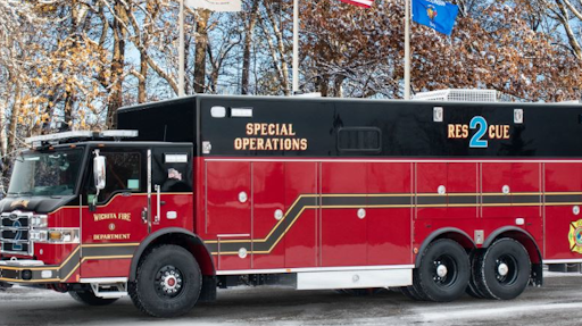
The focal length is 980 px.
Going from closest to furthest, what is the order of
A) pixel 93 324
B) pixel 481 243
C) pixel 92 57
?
pixel 93 324 → pixel 481 243 → pixel 92 57

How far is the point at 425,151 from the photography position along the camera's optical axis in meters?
15.2

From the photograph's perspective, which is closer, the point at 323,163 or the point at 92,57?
the point at 323,163

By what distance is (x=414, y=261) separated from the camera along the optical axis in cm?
1505

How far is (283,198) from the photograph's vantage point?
14.1m

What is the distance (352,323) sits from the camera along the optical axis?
13218 mm

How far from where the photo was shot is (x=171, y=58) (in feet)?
106

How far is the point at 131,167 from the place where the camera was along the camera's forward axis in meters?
13.3

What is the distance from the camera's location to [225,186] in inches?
541

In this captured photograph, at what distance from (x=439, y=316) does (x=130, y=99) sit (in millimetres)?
29340

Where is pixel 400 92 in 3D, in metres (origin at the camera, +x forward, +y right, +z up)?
(33.90, 3.79, 2.43)

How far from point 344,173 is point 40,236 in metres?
4.51

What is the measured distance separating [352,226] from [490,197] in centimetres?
252

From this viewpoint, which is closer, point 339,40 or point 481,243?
point 481,243

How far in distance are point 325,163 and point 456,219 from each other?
96.2 inches

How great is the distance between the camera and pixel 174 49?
3245 centimetres

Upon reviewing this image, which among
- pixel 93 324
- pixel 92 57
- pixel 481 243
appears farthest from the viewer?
pixel 92 57

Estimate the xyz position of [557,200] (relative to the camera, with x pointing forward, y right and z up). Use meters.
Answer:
(16.09, 4.36, -0.61)

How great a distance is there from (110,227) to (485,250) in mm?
6096

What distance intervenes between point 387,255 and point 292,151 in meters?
2.19

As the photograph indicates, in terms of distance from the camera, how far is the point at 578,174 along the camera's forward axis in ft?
53.2

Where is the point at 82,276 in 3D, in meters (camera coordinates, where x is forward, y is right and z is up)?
(12.86, -2.73, -1.49)

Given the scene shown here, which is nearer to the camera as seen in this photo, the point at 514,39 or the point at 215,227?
the point at 215,227
